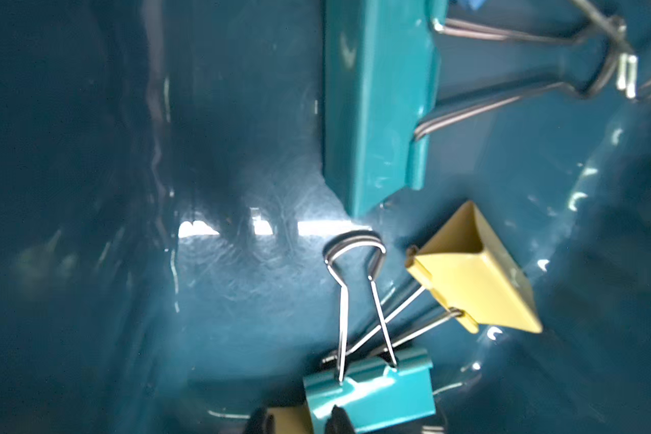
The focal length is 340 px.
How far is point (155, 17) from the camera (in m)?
0.067
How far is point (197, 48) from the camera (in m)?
0.073
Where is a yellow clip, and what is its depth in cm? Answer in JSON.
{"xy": [465, 268], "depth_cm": 10.6}
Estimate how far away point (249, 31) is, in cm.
7.3
